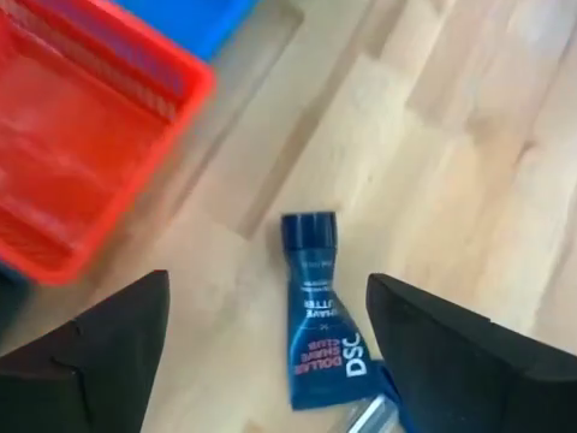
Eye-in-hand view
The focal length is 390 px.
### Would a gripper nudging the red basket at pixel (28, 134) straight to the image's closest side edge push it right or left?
left

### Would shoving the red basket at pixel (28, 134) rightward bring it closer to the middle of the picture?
yes

